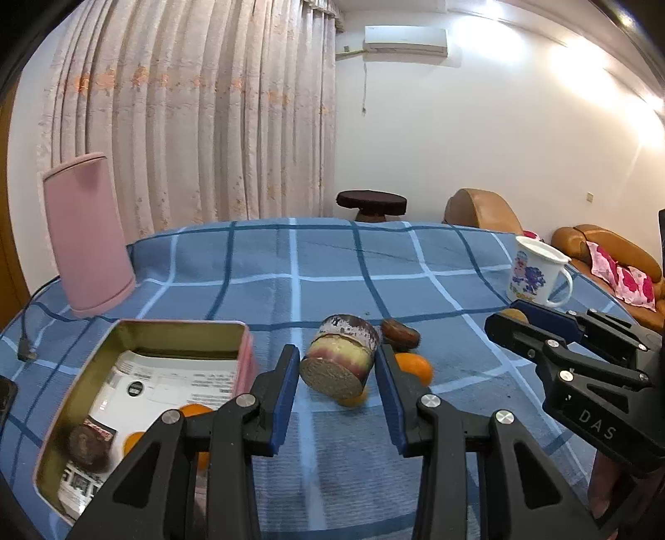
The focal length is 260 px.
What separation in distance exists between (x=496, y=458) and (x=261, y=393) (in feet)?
0.267

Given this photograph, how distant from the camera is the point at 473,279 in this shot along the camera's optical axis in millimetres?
385

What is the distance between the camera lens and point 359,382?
0.107 metres

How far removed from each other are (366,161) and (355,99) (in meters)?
0.683

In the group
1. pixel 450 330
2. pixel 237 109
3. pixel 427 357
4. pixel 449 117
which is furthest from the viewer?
pixel 449 117

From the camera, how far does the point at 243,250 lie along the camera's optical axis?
1.256ft

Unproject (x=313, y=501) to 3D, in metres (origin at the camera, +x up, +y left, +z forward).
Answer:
(-0.133, 0.013, 0.116)

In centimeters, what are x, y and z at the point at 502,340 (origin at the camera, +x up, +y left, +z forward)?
(-3.2, -9.8, 12.4)

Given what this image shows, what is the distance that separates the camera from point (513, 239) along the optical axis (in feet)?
1.526

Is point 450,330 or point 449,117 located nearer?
point 450,330

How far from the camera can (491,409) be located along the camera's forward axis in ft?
0.570

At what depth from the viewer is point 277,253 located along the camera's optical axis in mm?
390

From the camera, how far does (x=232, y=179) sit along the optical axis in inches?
48.82

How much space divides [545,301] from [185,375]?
1.603 ft

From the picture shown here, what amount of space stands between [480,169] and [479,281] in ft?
7.731

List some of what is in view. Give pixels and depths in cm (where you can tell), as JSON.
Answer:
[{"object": "white printed mug", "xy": [538, 276], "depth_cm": 28.6}, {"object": "blue checked cloth", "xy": [333, 266], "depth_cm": 38.5}, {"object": "dark brown fruit", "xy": [400, 332], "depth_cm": 23.1}, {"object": "pink kettle", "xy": [87, 233]}, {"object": "dark stool", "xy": [371, 202], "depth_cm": 196.4}, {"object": "open pink tin", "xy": [245, 353], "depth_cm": 17.7}]

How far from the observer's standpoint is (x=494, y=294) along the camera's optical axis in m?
0.354

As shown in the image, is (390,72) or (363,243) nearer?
(363,243)
